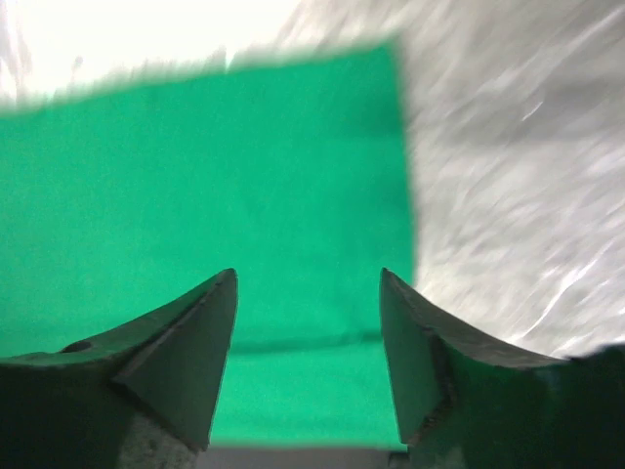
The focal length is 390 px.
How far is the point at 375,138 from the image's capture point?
0.209m

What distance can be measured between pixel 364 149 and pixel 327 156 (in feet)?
0.070

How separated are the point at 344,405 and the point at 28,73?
0.319m

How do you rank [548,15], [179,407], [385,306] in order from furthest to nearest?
1. [548,15]
2. [385,306]
3. [179,407]

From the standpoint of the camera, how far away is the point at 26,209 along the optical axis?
0.258 m

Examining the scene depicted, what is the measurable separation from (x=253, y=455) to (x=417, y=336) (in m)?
0.364

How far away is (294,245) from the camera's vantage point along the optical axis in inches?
9.77

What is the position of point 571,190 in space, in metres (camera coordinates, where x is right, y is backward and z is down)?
(0.140, -0.211, -0.024)

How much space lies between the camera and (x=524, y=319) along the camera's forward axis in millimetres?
259

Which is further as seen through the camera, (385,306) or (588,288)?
(588,288)

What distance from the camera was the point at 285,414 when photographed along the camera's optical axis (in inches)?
13.35

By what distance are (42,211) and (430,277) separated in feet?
0.866

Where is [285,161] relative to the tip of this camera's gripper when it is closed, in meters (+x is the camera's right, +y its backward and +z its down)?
(-0.015, -0.072, -0.059)

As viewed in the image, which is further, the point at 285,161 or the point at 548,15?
the point at 285,161

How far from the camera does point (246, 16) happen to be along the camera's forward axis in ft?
0.612

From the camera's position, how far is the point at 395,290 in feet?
0.393

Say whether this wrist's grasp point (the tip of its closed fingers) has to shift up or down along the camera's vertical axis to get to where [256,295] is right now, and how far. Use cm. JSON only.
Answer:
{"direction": "down", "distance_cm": 2.6}

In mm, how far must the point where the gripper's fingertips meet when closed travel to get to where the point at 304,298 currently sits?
122

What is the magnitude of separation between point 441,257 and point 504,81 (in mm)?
106

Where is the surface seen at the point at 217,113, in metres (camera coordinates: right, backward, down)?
(-0.057, -0.211, -0.066)

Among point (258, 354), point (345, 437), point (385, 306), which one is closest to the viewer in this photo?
point (385, 306)

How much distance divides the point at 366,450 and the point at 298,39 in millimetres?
345

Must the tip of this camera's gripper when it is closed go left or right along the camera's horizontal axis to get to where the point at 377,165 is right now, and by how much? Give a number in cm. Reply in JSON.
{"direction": "right", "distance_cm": 3.8}

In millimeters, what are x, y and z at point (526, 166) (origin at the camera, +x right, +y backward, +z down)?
(113, -208, -36)

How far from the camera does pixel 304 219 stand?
9.37 inches

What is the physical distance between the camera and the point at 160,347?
80mm

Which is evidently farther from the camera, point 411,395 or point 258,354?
point 258,354
